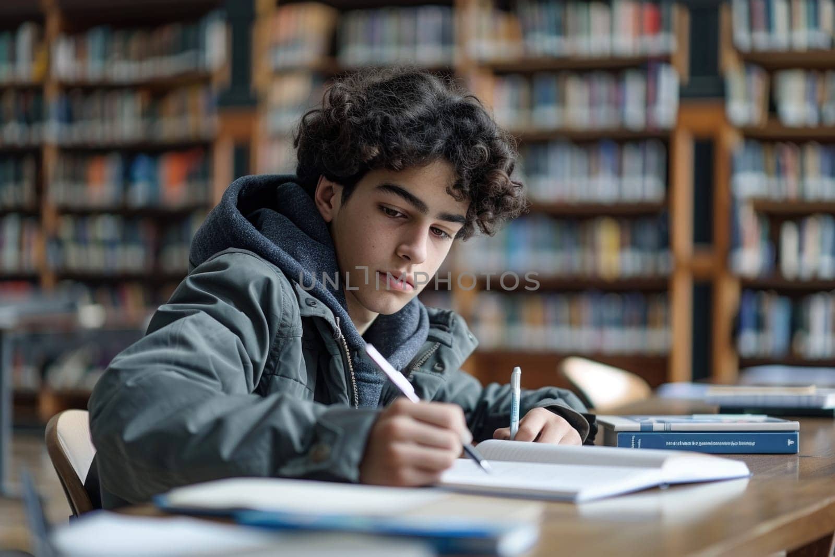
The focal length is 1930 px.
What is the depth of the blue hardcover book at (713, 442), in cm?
345.3
